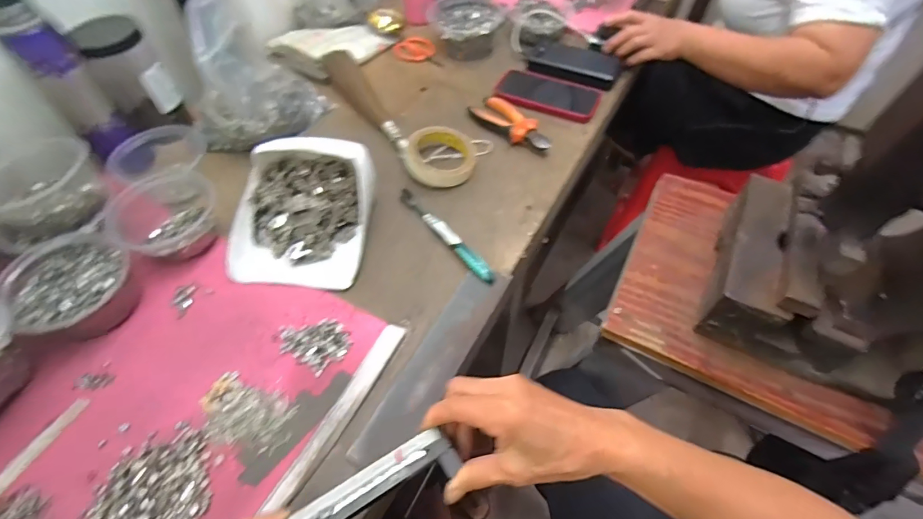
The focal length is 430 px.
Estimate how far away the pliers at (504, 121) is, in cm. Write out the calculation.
Opposite edges: (470, 106), (544, 153)
Physical size parallel to the image plane ≈ 13.4 cm
Size in pixels = √((544 − 470)² + (153 − 106)²) = 88 px
Depth = focal length × physical size / size in pixels = 430 × 13.4 / 88 = 65.5 cm
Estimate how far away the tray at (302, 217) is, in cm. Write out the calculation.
Opposite edges: (302, 136), (302, 286)
Physical size parallel to the image plane ≈ 17.8 cm
Size in pixels = 286 − 136 = 150 px
Depth = focal length × physical size / size in pixels = 430 × 17.8 / 150 = 51.0 cm
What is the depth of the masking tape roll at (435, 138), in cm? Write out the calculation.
Opposite edges: (401, 156), (476, 156)
Physical size parallel to the image plane ≈ 10.5 cm
Size in pixels = 476 − 401 = 75 px
Depth = focal length × physical size / size in pixels = 430 × 10.5 / 75 = 60.2 cm
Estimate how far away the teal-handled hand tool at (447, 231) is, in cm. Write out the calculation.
Opposite edges: (401, 191), (494, 282)
Physical size parallel to the image plane ≈ 16.0 cm
Size in pixels = √((494 − 401)² + (282 − 191)²) = 130 px
Depth = focal length × physical size / size in pixels = 430 × 16.0 / 130 = 52.9 cm
